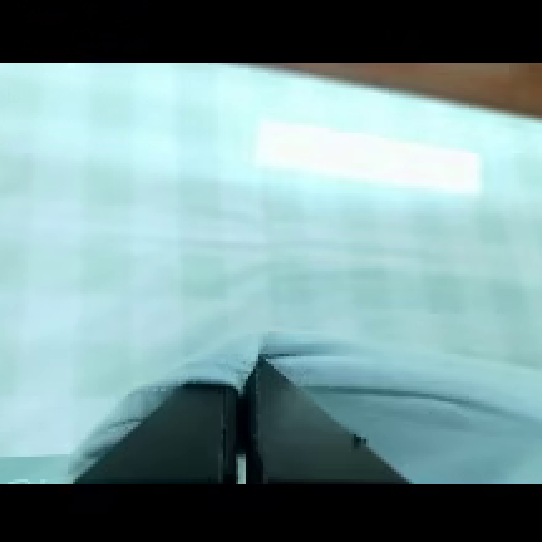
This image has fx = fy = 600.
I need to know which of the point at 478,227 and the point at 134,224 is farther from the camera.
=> Looks like the point at 478,227.
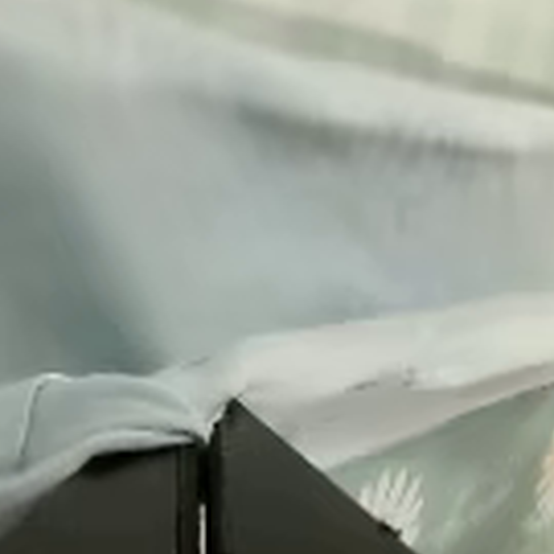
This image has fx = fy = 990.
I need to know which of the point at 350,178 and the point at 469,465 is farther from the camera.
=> Looks like the point at 469,465.
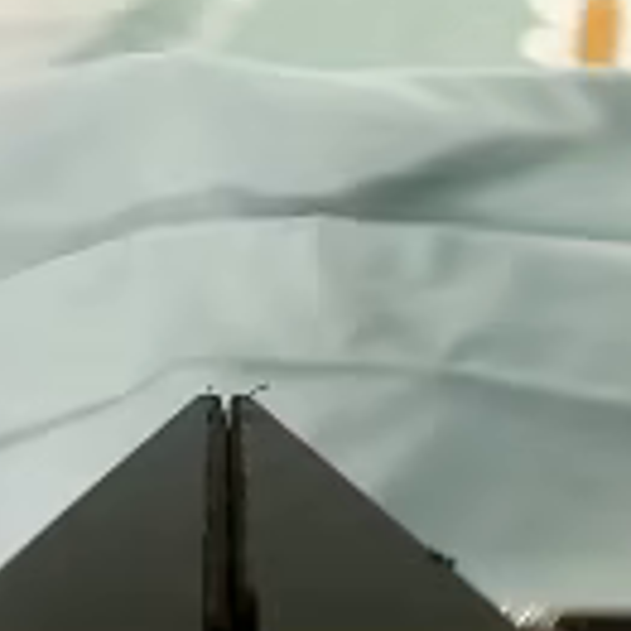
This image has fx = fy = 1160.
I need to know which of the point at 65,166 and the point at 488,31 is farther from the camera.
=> Looks like the point at 488,31.
